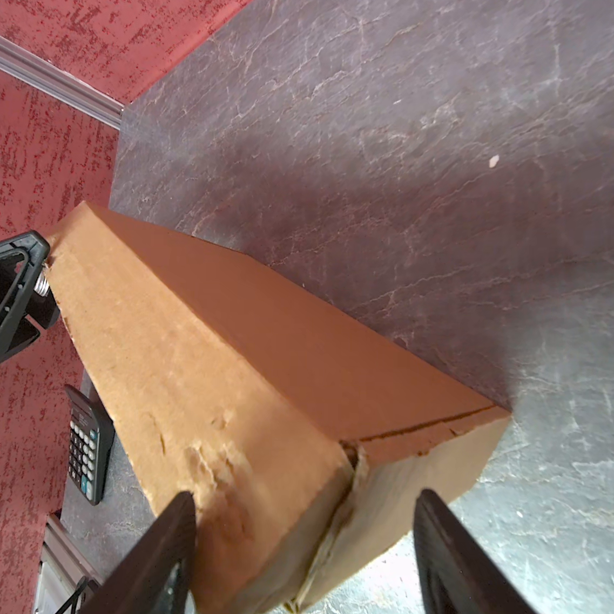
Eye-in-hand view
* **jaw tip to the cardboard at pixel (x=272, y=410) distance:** 0.025 meters
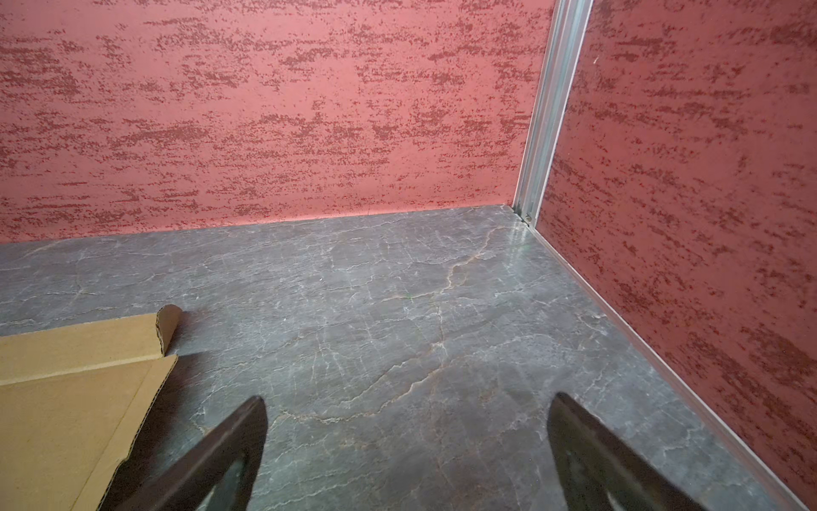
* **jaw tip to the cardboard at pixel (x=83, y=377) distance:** 0.306 meters
